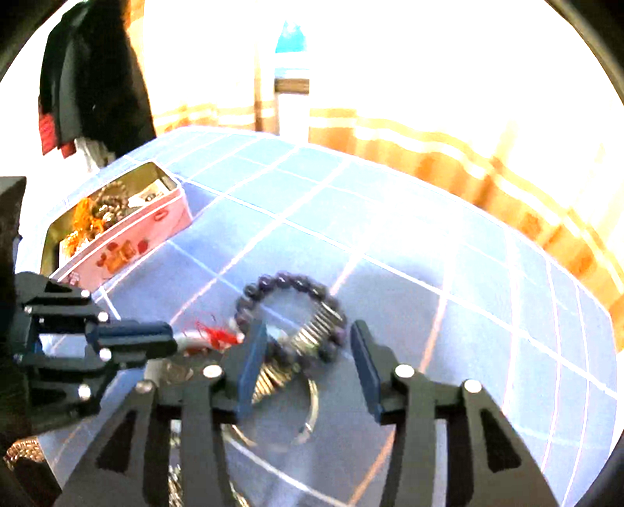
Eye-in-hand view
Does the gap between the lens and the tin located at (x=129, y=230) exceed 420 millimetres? no
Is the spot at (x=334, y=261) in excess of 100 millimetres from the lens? yes
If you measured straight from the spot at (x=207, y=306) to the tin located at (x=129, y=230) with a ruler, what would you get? Close to 117 millimetres.
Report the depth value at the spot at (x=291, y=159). Close to 345 millimetres.
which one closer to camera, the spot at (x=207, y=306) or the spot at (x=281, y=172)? I'd say the spot at (x=207, y=306).
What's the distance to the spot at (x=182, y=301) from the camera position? It's 179 millimetres away.
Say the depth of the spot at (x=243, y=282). That's 195 millimetres.
